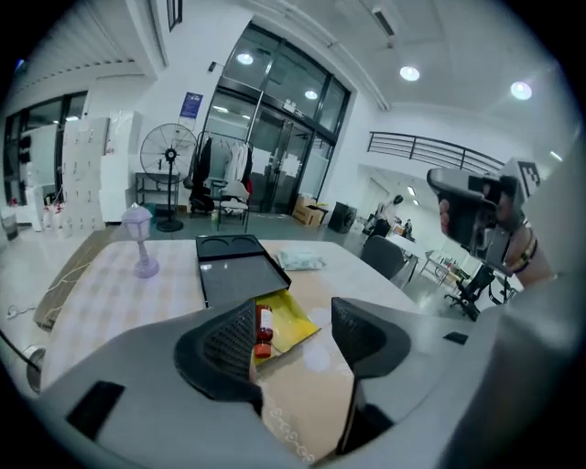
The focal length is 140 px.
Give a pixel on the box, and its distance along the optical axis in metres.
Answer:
(292, 322), 0.284 metres

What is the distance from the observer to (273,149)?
2.84 meters

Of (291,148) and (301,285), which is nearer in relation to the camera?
(301,285)

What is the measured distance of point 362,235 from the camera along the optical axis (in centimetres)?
442.1

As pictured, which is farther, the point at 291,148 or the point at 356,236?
the point at 356,236

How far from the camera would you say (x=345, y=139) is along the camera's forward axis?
11.069 feet

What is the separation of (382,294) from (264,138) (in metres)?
3.25

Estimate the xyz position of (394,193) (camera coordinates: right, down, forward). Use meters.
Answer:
(4.978, -1.879, 5.683)

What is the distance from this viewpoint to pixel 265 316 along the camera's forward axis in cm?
24.4

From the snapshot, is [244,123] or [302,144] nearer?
[244,123]

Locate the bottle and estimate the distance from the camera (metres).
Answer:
[264, 330], 0.217 metres

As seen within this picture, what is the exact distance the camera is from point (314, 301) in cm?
36.9

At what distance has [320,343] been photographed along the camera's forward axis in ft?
0.83

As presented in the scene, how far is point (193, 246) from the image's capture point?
16.89 inches

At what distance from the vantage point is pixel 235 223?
241.1 centimetres

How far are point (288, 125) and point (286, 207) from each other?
205.0 cm

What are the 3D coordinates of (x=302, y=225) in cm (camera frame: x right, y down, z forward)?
(27.4, -16.5, 345.6)

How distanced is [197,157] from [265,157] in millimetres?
1479

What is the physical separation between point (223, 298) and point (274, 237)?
7.119ft
